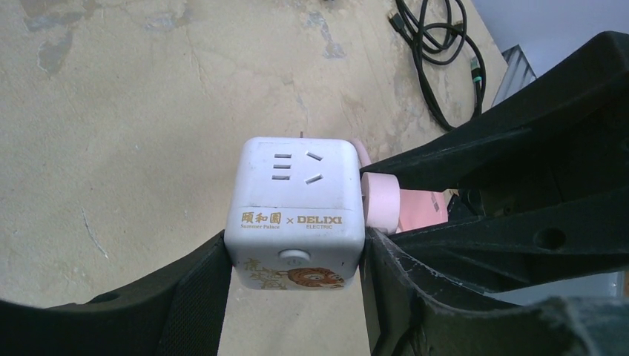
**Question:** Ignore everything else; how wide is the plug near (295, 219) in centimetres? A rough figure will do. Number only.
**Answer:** 5

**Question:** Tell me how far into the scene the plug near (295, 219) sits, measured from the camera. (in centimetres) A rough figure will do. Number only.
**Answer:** 13

